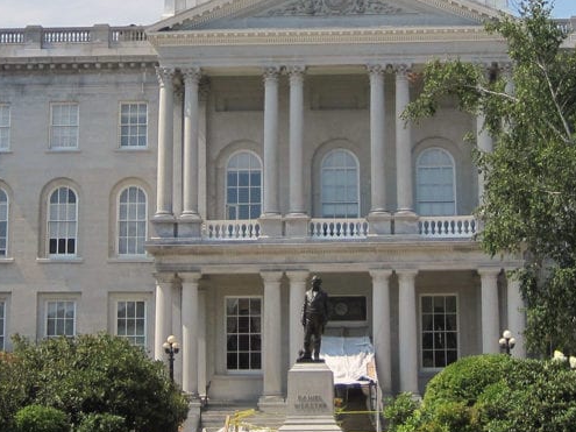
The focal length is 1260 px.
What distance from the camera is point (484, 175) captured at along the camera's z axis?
27.8m

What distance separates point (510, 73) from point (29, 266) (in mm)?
18126

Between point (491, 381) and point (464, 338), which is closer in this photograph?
point (491, 381)

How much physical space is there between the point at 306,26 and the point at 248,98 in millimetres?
4186

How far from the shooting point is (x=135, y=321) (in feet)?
147

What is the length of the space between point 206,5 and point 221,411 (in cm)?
1319

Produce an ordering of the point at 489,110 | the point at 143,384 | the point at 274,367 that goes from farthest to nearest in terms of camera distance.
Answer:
1. the point at 274,367
2. the point at 489,110
3. the point at 143,384

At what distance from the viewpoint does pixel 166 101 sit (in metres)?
41.9

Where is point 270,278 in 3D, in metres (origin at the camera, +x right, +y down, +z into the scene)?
(-0.56, 2.02, 40.64)

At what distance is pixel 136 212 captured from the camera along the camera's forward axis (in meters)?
45.4

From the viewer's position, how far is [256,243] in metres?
40.6

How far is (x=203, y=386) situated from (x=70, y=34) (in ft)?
46.0

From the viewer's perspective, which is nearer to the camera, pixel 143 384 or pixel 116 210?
pixel 143 384

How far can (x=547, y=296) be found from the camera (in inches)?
1003

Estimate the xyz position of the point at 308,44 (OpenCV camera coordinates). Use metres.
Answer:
(0.69, -5.64, 41.45)

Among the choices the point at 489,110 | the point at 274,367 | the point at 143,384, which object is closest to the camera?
the point at 143,384

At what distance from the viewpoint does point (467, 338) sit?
4270cm

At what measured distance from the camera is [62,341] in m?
23.4

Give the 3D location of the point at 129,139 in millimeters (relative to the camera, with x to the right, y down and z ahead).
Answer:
(-5711, -2777, 45756)

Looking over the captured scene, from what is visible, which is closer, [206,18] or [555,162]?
[555,162]

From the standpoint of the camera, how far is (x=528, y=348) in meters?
27.0

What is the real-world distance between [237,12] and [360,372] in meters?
12.5

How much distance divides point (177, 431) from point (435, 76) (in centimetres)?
938
